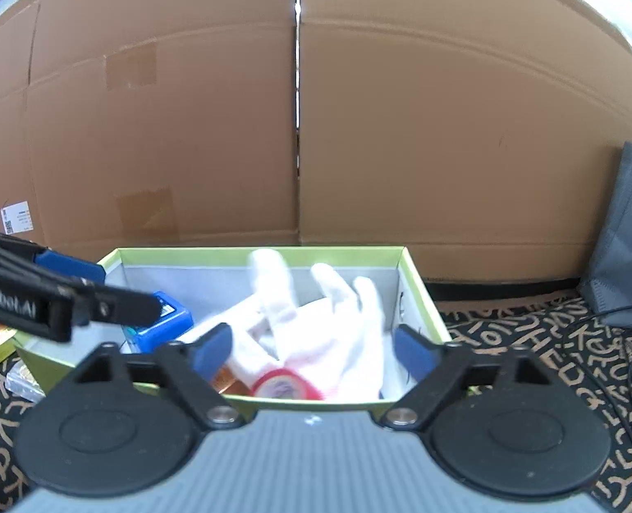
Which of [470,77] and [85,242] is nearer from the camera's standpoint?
[470,77]

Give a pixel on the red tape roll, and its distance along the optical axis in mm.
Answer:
(281, 385), 186 mm

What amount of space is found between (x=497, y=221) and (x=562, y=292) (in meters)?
0.20

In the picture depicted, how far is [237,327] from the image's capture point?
206mm

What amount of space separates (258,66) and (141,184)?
16.7cm

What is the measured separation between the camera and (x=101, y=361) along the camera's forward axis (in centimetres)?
6.9

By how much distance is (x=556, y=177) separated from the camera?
0.929ft

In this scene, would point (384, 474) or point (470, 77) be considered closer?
point (384, 474)

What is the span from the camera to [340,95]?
250 millimetres

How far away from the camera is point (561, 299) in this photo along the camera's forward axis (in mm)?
340

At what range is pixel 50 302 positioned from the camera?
0.08m

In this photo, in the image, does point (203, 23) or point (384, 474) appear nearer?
point (384, 474)

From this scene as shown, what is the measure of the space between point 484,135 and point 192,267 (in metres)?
0.32

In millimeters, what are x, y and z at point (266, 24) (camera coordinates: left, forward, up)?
(46, 225, 219)

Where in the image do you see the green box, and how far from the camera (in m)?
[417, 284], 0.197 m

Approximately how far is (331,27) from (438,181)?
18.5 cm

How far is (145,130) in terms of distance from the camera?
25.3 cm

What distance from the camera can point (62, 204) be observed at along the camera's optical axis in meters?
0.27

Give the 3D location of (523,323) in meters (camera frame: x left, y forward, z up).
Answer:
(-0.236, 0.285, -0.077)
